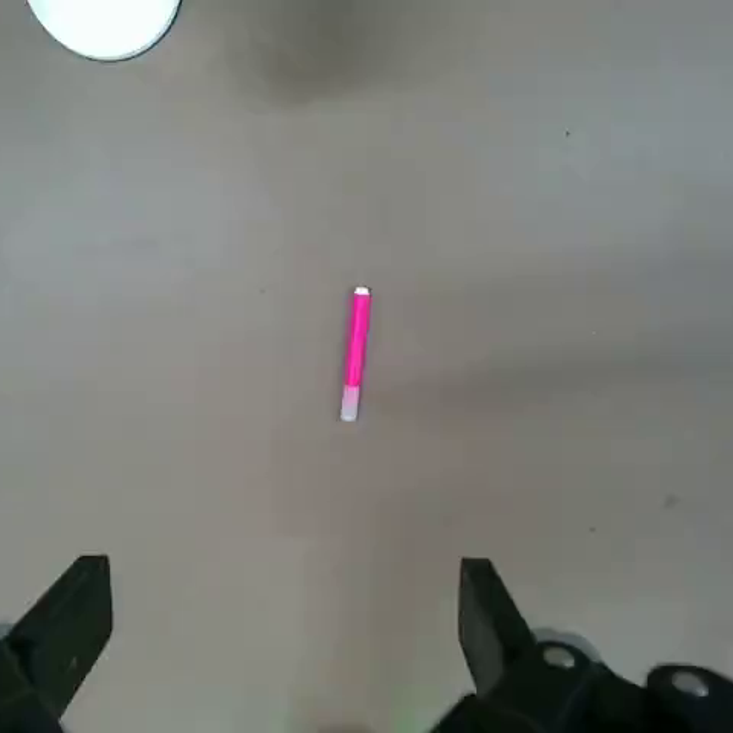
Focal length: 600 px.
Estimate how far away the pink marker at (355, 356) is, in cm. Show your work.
True size ≈ 13.1 cm
Edges: (348, 421), (363, 287)
Size in pixels = √((363 - 348)² + (421 - 287)²) = 135 px
Depth = focal length · true size / size in pixels = 600 · 13.1 / 135 = 58.2 cm
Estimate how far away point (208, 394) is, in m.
0.596
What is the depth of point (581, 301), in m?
0.580
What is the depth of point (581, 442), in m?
0.609
